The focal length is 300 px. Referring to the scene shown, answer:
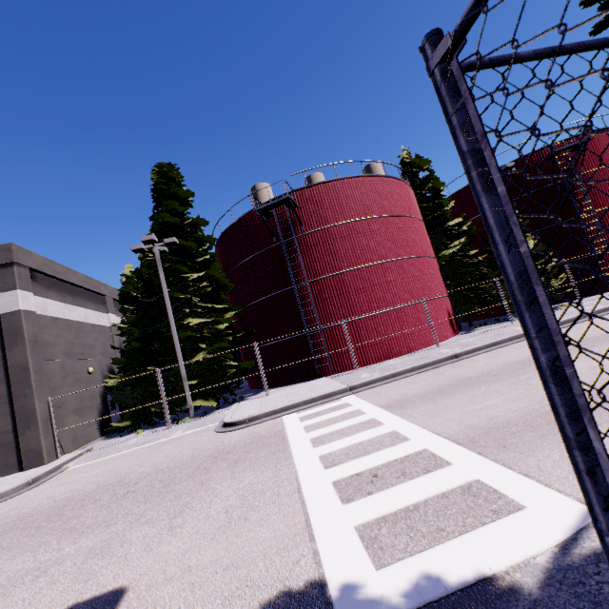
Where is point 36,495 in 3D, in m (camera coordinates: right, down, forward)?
(-8.89, 6.33, 10.10)

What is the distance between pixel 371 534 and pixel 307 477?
7.43ft

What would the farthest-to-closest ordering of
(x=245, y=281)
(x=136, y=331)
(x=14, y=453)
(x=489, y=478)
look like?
1. (x=245, y=281)
2. (x=136, y=331)
3. (x=14, y=453)
4. (x=489, y=478)

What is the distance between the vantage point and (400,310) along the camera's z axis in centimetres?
1945

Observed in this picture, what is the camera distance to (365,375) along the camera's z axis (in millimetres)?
15578

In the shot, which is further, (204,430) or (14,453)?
(14,453)

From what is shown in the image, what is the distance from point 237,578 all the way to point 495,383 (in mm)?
7872

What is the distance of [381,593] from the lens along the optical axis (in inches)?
114

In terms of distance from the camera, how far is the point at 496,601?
252 cm

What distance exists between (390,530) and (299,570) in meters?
1.17

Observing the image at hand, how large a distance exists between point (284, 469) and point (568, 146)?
2929 centimetres

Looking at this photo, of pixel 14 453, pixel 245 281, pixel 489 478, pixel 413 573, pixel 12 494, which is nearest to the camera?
pixel 413 573

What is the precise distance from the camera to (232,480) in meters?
6.72

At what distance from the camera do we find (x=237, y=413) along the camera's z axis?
535 inches

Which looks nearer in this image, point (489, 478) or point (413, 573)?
point (413, 573)

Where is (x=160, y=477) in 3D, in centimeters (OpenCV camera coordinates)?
(-396, 474, 836)

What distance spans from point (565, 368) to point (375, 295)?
1889cm

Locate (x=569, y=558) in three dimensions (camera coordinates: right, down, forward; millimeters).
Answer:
(2342, 2241, 2691)

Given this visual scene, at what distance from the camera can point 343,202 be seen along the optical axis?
20.0 metres

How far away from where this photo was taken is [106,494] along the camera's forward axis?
26.8ft

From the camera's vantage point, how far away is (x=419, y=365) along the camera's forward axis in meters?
13.1

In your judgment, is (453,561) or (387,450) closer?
(453,561)

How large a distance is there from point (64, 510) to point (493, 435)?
10257 millimetres
